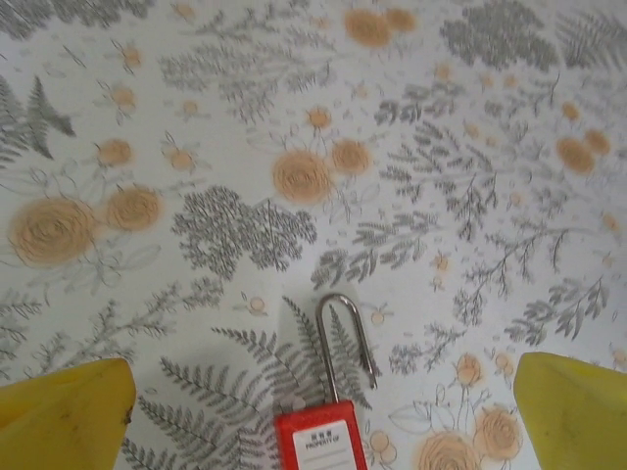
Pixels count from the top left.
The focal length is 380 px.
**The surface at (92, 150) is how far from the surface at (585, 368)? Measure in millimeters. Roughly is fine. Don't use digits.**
two hundred fifty-four millimetres

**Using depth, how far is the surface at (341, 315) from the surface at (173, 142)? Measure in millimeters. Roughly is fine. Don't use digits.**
one hundred fifty-one millimetres

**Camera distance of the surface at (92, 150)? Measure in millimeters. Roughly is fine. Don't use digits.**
two hundred twenty-seven millimetres

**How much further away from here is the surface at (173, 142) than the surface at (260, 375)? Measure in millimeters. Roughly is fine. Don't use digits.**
forty millimetres

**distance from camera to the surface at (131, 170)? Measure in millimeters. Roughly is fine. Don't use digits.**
two hundred twenty-eight millimetres

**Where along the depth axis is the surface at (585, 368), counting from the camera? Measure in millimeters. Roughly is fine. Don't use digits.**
eighty-one millimetres

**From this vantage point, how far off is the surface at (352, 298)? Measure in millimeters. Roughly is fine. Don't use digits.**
two hundred thirty-three millimetres

